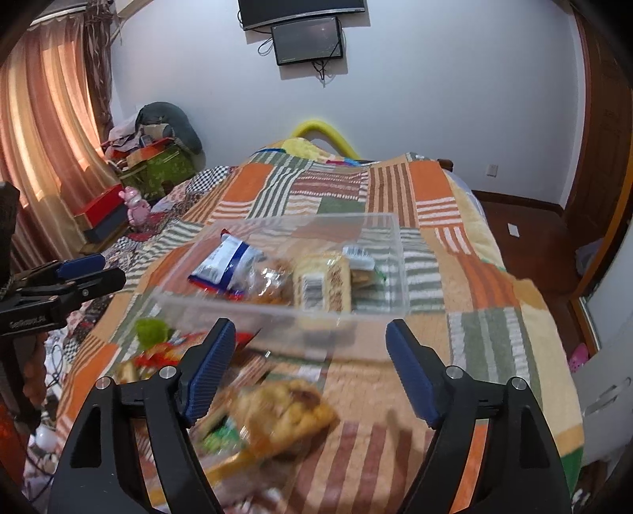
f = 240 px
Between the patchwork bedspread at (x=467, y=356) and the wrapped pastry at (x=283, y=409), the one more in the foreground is the wrapped pastry.
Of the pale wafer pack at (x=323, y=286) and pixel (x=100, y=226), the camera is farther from pixel (x=100, y=226).
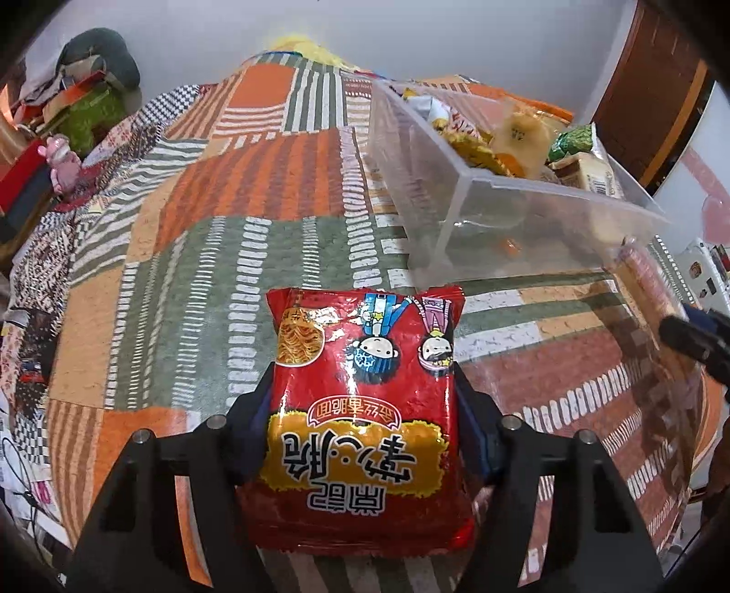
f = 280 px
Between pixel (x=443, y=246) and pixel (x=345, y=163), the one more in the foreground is pixel (x=443, y=246).
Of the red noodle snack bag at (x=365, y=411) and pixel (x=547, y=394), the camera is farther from pixel (x=547, y=394).
